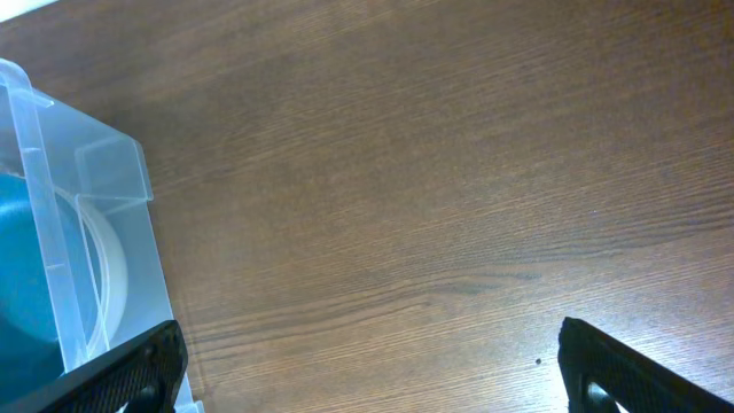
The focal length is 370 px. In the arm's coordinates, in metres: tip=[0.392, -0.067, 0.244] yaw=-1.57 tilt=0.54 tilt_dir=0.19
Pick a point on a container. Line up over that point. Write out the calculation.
Container: pixel (83, 282)
Spot straight below the gripper: (396, 269)
Gap right in the picture ~ -0.214 m
Gap up in the picture ~ -0.004 m
Picture right, in the arm's axes = (cos(yaw), sin(yaw)) = (cos(-1.57), sin(-1.57)) = (0.001, -1.000)
Picture up, in the arm's axes = (-sin(yaw), cos(yaw)) = (1.000, 0.001)
Move = gap right * picture right + gap up * picture up = -0.214 * (0.001, -1.000) + (-0.004) * (1.000, 0.001) = (-0.004, 0.214) m
New position = tip + move = (0.392, -0.067) + (-0.004, 0.214) = (0.388, 0.147) m
Length of the move = sqrt((-0.004)**2 + 0.214**2) = 0.214 m
Lined up already (within 0.02 m)? 0.214 >= 0.02, so no
